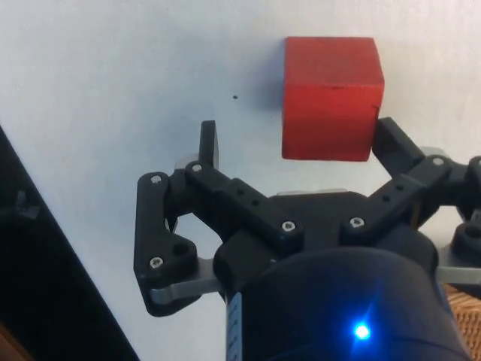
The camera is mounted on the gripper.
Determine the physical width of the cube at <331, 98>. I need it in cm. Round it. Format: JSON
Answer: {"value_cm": 4}
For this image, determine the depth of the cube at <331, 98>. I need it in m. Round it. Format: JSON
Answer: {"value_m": 0.21}
